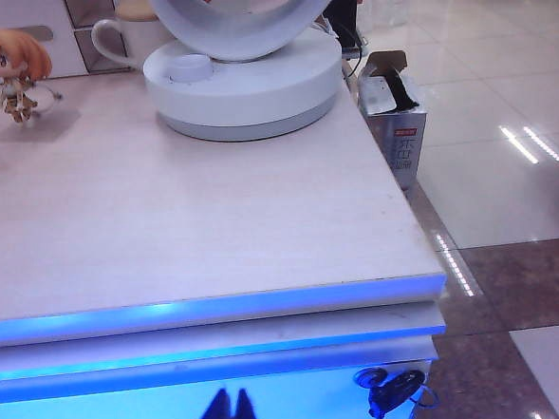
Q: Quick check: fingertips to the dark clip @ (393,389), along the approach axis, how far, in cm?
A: Around 13.3 centimetres
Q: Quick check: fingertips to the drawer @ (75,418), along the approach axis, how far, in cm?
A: Around 12.5 centimetres
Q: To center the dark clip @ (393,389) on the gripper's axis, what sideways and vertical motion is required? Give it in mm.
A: Right by 89 millimetres, down by 165 millimetres
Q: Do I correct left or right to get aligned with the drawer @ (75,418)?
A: Left
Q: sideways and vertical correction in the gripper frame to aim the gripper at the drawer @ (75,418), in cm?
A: Left by 13.2 centimetres, down by 19.3 centimetres
